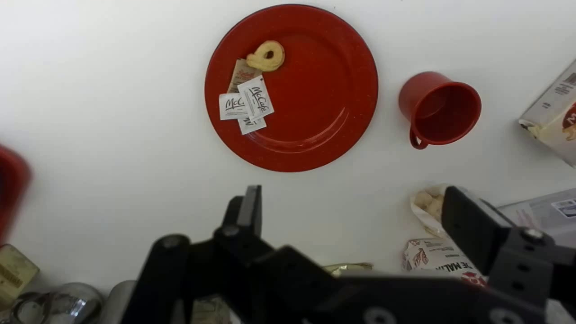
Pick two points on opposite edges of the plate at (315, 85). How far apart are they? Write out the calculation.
Actual size ≈ 26.0 cm
Edge pixels: (205, 84), (377, 92)
Apparent size = √((377 − 205)² + (92 − 84)²) = 172 px
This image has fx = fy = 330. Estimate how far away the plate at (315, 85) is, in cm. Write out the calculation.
Depth = focal length × actual size / apparent size = 330 × 26.0 / 172 = 49.9 cm
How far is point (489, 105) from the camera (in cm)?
53.9
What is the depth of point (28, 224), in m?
0.658
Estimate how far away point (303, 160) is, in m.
0.571
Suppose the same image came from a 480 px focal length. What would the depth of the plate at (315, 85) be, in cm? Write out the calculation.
Depth = focal length × actual size / apparent size = 480 × 26.0 / 172 = 72.6 cm
